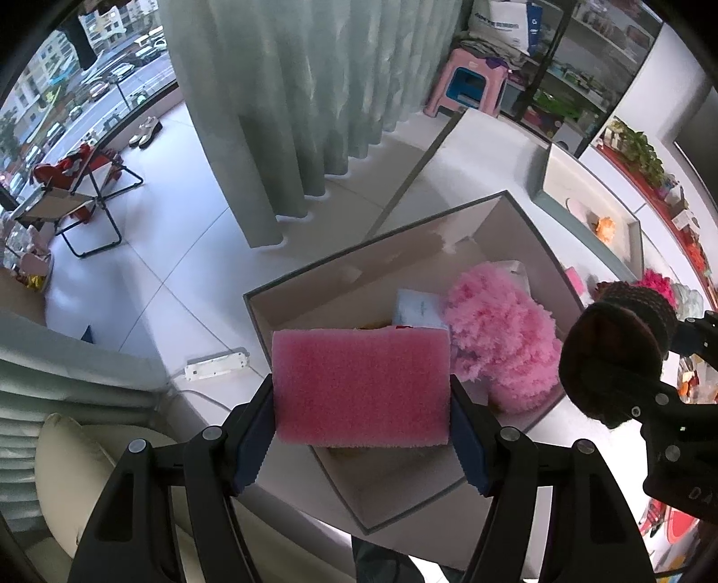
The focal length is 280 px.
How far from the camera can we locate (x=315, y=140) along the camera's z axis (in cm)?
70.5

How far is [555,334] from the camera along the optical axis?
0.243 meters

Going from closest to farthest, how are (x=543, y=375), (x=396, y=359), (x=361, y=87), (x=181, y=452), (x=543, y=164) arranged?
1. (x=181, y=452)
2. (x=396, y=359)
3. (x=543, y=375)
4. (x=543, y=164)
5. (x=361, y=87)

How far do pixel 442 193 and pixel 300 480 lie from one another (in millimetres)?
388

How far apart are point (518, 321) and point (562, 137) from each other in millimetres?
1691

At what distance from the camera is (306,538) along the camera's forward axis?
0.605 m

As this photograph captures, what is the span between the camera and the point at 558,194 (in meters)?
0.371

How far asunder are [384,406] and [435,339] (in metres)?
0.031

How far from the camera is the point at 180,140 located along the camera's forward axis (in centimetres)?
108.9

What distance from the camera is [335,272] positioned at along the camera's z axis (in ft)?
0.743

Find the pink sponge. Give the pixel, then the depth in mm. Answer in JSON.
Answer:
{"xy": [361, 385], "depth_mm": 94}

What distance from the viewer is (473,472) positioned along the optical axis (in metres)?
0.067

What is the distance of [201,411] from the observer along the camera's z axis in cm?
70.9

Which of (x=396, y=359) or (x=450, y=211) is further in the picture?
(x=450, y=211)

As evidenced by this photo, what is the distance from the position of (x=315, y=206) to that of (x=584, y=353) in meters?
0.984

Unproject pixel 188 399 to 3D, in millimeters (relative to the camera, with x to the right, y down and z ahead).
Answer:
(-546, 295, 716)

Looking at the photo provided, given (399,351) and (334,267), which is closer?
(399,351)

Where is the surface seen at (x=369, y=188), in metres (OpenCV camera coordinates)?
(0.032, -0.452, 0.994)
